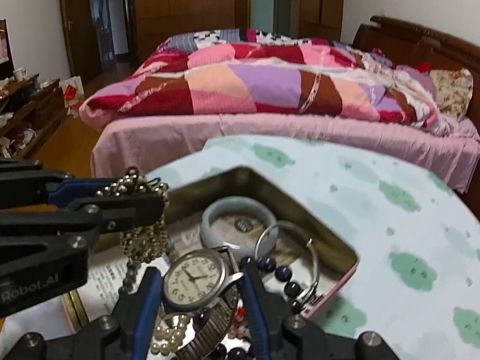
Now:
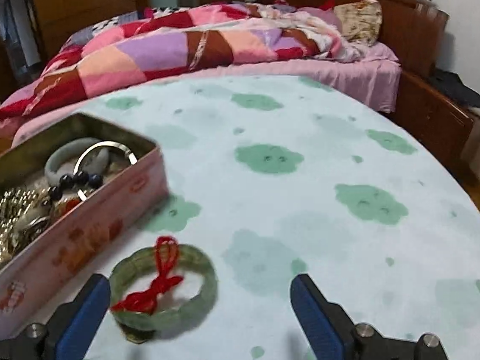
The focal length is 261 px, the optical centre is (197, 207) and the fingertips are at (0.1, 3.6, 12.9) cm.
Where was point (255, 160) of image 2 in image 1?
[404, 270]
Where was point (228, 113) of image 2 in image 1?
[379, 206]
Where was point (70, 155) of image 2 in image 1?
[226, 212]
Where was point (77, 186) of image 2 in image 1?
[261, 274]
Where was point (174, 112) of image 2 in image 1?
[329, 188]
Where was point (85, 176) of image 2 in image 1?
[273, 265]
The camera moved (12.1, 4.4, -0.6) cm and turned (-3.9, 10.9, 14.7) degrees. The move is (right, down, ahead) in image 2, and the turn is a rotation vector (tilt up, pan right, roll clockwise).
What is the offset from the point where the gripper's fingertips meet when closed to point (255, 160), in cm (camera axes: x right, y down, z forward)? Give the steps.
In image 1: (404, 270)
Lens distortion: too large to triangulate
Estimated depth ~ 23.9 cm
Right of the camera ~ 5.4 cm
Down from the camera ~ -4.5 cm
From the fingertips = (right, down, depth) - fingertips = (5.4, -4.5, 23.9) - (0.1, 3.6, 12.9) = (5.3, -8.1, 11.0) cm
Would the fingertips close on that exact spot? no
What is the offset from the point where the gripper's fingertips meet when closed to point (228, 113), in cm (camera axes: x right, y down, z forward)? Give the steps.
In image 1: (379, 206)
Lens distortion: too large to triangulate
Estimated depth ~ 30.1 cm
Right of the camera ~ 3.8 cm
Down from the camera ~ -11.4 cm
From the fingertips = (right, down, depth) - fingertips = (3.8, -11.4, 30.1) - (0.1, 3.6, 12.9) = (3.7, -15.0, 17.2) cm
Would the fingertips close on that exact spot? no
